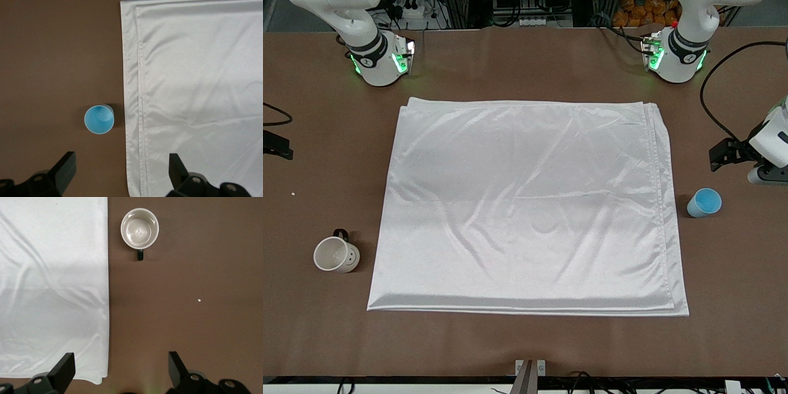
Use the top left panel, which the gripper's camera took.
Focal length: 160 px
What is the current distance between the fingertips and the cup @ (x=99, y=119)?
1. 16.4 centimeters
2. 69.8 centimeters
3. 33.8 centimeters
3.
